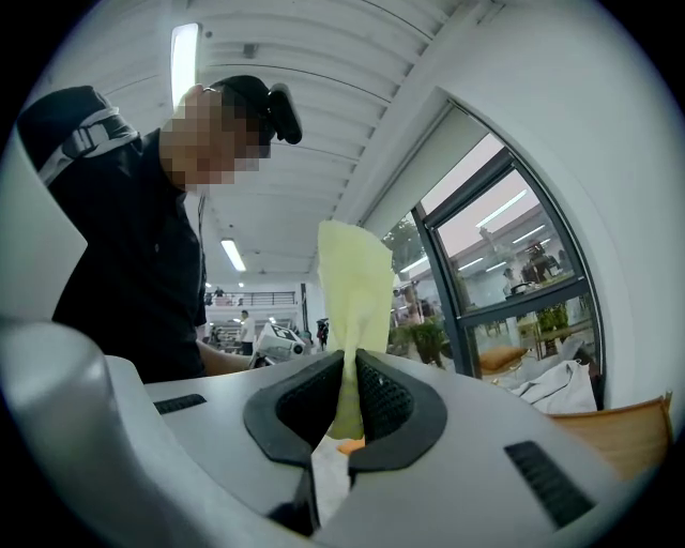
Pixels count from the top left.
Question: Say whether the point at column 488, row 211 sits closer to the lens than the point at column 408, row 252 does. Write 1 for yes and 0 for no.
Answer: 1

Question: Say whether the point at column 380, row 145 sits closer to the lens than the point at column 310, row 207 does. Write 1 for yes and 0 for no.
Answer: 1

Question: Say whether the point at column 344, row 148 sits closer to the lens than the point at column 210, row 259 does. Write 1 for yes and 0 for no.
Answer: 1

